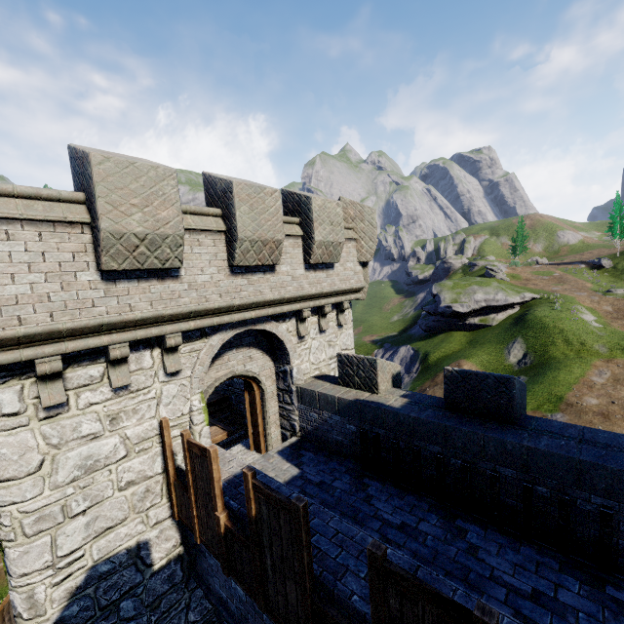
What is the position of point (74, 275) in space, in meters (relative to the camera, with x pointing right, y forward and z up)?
(-3.86, 5.07, 0.59)

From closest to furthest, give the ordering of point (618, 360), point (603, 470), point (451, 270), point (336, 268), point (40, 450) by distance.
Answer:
point (603, 470)
point (40, 450)
point (336, 268)
point (618, 360)
point (451, 270)

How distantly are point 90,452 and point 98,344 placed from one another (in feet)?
6.74

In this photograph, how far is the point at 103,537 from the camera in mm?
5875

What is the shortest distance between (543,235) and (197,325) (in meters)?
87.5

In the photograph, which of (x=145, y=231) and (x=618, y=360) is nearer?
(x=145, y=231)

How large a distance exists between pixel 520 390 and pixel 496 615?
16.3 ft

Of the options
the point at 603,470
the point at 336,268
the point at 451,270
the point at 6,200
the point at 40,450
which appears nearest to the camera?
the point at 6,200

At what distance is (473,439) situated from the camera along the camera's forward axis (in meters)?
6.05

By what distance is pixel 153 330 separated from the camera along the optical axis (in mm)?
6066

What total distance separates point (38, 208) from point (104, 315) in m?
1.85

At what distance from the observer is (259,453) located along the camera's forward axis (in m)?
9.73

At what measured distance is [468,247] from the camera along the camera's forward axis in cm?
7475

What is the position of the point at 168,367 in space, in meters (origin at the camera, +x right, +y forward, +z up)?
(-3.00, 6.52, -1.15)

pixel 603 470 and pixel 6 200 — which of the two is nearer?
pixel 6 200

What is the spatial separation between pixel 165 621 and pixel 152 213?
8.54m

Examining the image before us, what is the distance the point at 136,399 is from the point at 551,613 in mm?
7514

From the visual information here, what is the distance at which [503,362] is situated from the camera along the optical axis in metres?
35.6

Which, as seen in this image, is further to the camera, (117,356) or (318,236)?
(318,236)

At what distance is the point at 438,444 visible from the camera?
655cm

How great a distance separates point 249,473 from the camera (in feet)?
14.3

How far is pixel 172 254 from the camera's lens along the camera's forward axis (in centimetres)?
586

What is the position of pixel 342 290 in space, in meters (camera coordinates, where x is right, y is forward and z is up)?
(1.02, 10.31, 0.73)
